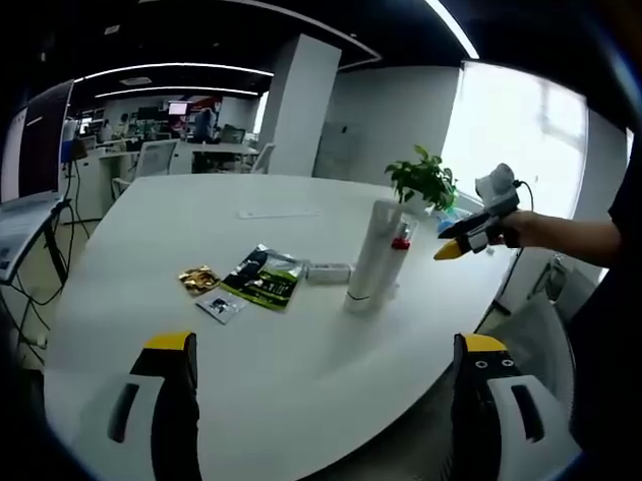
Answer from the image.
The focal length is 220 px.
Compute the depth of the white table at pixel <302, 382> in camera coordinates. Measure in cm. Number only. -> 21.1
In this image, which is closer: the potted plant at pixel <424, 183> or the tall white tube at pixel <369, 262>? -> tall white tube
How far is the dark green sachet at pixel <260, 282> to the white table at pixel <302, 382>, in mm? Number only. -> 191
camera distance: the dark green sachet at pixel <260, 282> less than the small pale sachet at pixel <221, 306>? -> no
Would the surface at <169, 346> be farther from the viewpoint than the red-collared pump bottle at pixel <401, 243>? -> no
